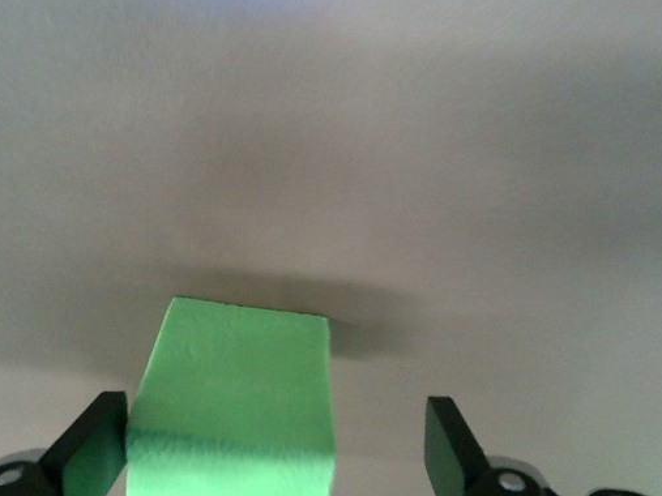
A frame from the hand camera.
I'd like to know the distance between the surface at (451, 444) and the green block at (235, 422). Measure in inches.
2.3 inches.
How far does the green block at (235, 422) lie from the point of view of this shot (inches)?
5.5 inches.
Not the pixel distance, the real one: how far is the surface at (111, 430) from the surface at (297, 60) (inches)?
4.6 inches.
